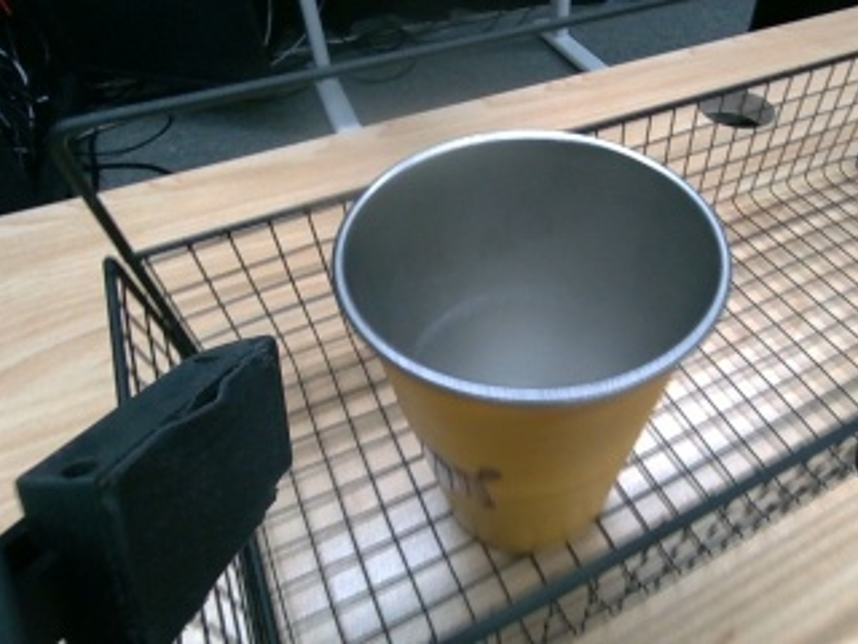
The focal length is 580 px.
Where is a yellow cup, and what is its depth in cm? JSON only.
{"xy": [534, 250], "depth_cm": 17.3}
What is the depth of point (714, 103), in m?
0.385
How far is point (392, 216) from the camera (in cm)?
14.9
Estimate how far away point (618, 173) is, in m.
0.152
